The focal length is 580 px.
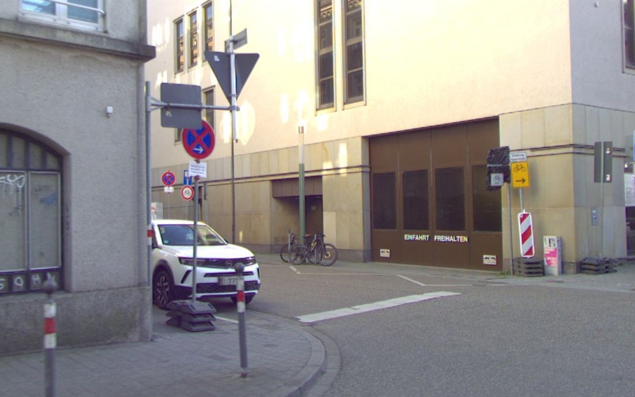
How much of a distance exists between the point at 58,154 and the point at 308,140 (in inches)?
618

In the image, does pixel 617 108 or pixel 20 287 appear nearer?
pixel 20 287

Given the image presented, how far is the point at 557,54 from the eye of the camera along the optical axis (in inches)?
612

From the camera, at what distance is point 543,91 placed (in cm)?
1583

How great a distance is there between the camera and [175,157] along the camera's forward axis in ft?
95.4

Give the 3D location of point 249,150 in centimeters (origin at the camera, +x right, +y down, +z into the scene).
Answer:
(-290, -199, 2466)

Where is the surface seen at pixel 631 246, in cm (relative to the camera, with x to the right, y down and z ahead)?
(794, 118, 1675)

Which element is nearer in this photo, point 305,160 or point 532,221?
point 532,221

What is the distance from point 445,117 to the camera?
18.4m

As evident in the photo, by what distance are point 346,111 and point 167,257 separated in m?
12.0

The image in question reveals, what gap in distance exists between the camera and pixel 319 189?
21749 millimetres

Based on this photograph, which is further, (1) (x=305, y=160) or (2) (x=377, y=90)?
(1) (x=305, y=160)

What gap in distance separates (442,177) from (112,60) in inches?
516

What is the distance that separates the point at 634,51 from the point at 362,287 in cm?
1073

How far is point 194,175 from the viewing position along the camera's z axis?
27893 mm

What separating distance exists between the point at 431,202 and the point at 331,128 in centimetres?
462

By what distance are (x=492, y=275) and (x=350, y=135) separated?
298 inches

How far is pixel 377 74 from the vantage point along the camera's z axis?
64.4 ft

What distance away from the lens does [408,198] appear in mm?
22247

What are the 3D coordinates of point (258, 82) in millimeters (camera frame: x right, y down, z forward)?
(-2478, -4622, 24112)

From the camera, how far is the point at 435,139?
1861cm

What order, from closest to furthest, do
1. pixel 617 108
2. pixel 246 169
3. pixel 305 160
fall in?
pixel 617 108
pixel 305 160
pixel 246 169

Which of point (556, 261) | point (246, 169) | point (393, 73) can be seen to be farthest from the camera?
point (246, 169)
